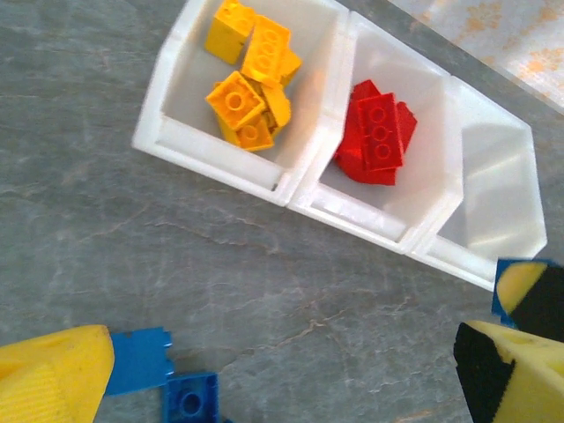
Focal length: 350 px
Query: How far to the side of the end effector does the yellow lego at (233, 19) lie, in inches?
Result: Left: 1.7 inches
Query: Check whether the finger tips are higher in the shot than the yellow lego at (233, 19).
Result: No
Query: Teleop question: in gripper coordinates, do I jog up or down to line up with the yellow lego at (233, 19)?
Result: Up
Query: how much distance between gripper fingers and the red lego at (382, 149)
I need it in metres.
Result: Roughly 0.250 metres
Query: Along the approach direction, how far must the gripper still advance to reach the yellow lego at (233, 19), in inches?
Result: Roughly 10.4 inches
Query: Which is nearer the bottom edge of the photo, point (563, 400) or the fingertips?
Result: Point (563, 400)
